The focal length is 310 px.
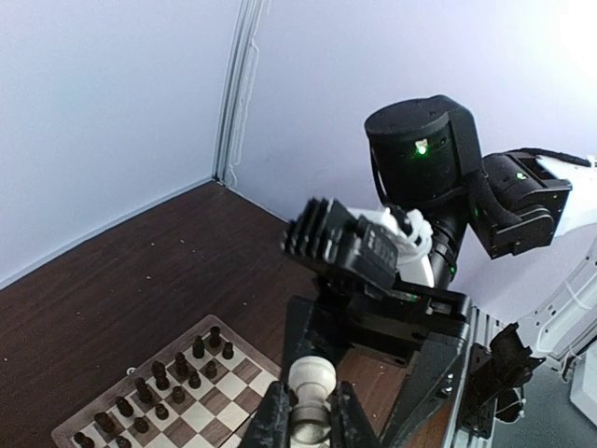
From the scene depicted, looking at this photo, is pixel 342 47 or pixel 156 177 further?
pixel 156 177

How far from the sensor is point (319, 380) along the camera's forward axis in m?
0.100

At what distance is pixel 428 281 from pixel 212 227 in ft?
1.779

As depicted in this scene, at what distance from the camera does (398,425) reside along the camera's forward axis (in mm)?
128

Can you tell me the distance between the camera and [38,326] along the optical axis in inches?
13.42

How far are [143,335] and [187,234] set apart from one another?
244 millimetres

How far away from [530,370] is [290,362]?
0.403 metres

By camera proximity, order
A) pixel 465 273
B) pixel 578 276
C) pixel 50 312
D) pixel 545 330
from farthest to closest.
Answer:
pixel 465 273 > pixel 50 312 > pixel 545 330 > pixel 578 276

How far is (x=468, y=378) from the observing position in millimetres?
465

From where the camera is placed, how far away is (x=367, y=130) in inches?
7.42

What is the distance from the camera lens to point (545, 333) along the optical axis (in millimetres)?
336

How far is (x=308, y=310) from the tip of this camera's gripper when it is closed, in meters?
0.090

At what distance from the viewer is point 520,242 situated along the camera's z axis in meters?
0.190

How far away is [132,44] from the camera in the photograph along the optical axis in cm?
42.3

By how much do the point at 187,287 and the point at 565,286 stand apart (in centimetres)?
58.2

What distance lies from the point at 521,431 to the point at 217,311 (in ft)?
1.887

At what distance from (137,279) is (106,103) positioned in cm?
31.4

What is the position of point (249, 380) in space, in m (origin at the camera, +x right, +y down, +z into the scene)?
(-0.074, 0.190, 0.371)

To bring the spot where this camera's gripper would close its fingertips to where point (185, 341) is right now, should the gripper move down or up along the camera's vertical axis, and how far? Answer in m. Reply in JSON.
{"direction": "down", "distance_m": 0.095}

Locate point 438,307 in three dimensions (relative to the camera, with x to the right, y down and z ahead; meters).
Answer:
(0.071, 0.040, 0.156)

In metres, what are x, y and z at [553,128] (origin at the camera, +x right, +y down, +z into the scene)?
(0.437, -0.185, 0.418)

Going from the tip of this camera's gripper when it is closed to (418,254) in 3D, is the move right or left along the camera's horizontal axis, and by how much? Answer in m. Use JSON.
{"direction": "right", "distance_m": 0.053}

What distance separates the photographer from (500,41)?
0.404 m

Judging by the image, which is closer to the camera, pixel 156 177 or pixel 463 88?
pixel 463 88

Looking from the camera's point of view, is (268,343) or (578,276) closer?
(578,276)

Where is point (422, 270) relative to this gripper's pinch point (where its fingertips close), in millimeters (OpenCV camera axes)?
(60, -33, 66)

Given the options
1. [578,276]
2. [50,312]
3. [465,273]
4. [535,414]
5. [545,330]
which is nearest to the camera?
[578,276]
